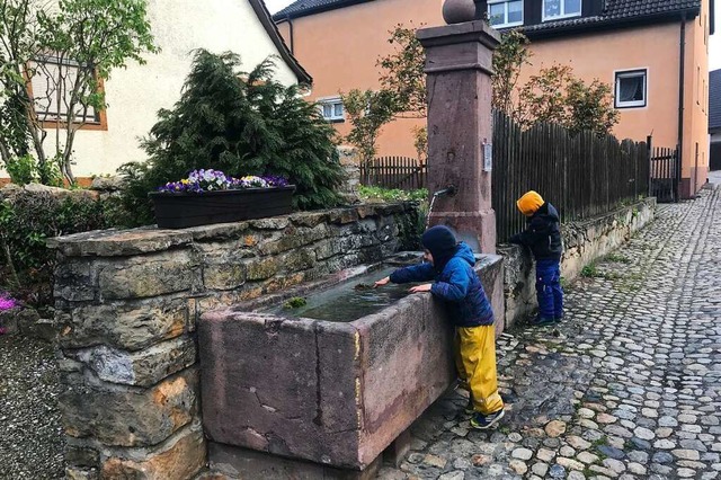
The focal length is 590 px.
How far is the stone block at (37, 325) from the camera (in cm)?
543.0
